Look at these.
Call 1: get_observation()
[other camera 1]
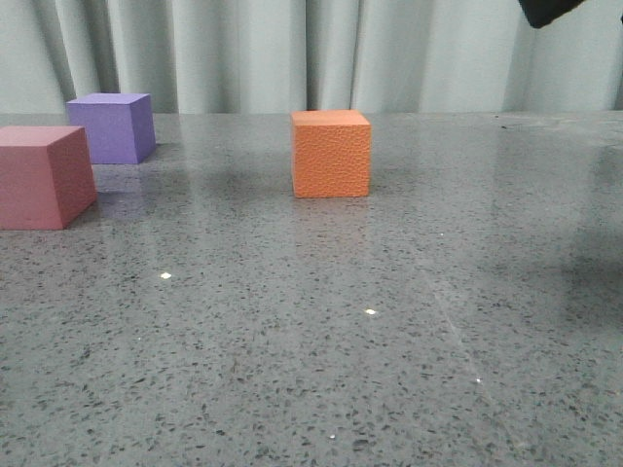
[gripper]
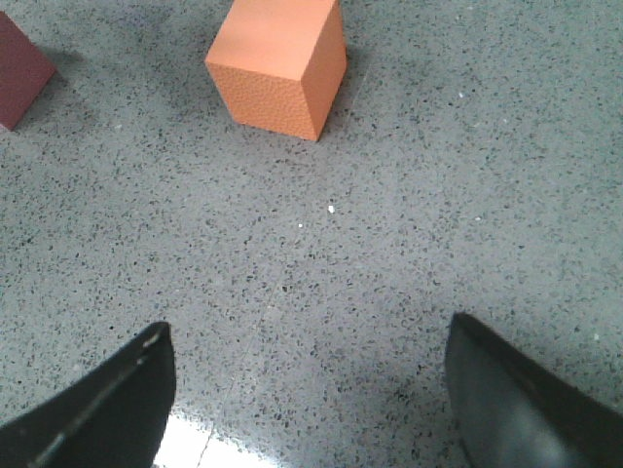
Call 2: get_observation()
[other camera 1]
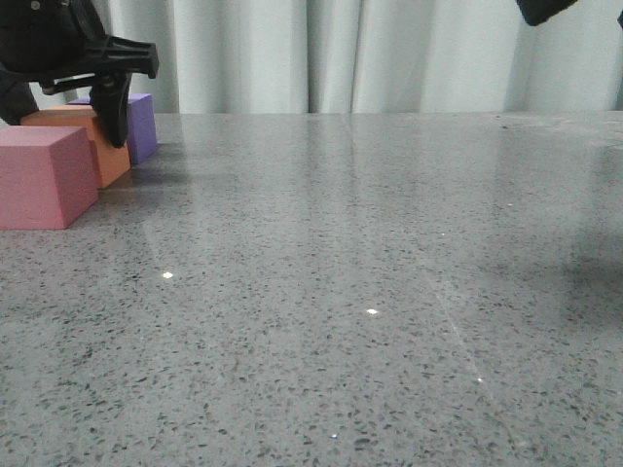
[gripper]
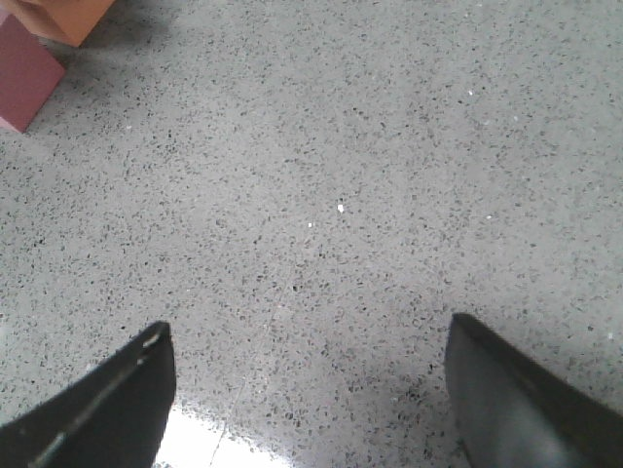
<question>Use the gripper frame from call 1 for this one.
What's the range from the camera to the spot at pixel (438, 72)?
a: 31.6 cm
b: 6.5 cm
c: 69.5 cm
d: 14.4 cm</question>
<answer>a</answer>
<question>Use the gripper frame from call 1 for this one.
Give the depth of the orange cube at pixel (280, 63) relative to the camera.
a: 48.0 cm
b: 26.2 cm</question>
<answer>b</answer>
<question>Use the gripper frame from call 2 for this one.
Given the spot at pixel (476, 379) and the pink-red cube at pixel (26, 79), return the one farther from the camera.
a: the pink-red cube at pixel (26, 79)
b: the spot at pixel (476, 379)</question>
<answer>a</answer>
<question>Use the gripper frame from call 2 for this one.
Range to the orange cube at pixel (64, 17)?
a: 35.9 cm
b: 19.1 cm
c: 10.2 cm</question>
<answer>a</answer>
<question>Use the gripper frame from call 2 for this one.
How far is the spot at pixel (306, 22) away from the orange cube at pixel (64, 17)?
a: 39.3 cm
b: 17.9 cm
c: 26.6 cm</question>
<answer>b</answer>
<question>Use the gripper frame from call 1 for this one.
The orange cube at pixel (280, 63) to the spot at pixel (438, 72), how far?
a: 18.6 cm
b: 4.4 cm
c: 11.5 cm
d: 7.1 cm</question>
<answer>c</answer>
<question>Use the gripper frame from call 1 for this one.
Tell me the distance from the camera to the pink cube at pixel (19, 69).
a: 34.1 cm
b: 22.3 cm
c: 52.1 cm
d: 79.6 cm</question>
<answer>a</answer>
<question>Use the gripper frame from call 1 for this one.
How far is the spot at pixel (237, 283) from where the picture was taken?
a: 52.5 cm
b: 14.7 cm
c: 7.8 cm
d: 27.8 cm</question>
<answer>d</answer>
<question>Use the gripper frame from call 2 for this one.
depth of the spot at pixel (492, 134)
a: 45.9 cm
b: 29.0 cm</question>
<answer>b</answer>
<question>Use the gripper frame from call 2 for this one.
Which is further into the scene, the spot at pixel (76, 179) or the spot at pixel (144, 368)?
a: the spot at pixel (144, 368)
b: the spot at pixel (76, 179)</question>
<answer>b</answer>
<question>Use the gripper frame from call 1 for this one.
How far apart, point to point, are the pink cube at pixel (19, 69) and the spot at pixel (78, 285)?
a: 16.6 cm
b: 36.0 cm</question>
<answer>a</answer>
